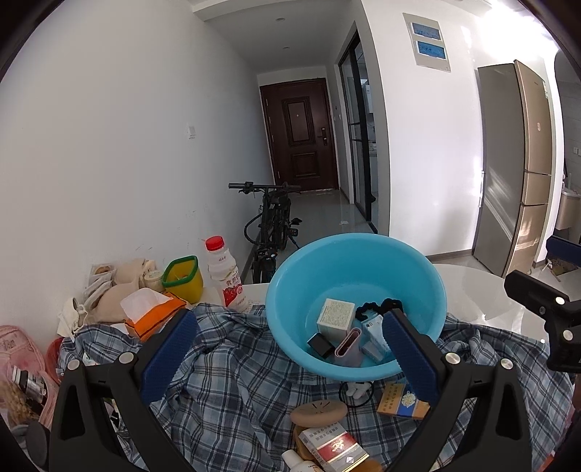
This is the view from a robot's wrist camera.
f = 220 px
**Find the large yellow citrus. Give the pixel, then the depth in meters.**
I can't find the large yellow citrus in this picture.

**Tell me the distance between the camera and pixel (x=285, y=350). Round it.**
It's about 0.3 meters away.

